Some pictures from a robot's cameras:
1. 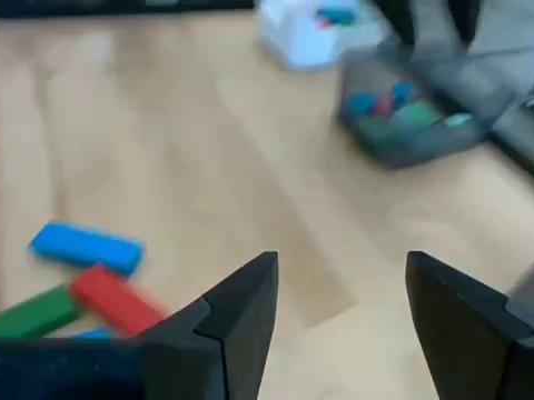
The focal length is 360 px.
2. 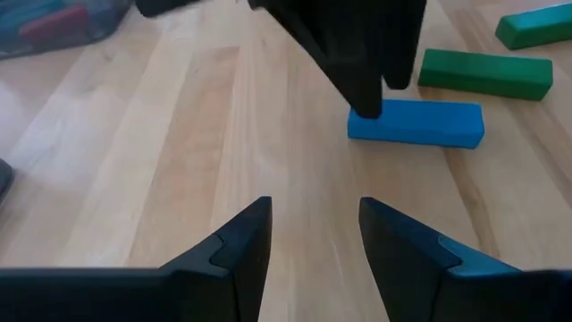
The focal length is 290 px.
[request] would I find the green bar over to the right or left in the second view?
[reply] right
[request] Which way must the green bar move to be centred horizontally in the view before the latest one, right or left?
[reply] right
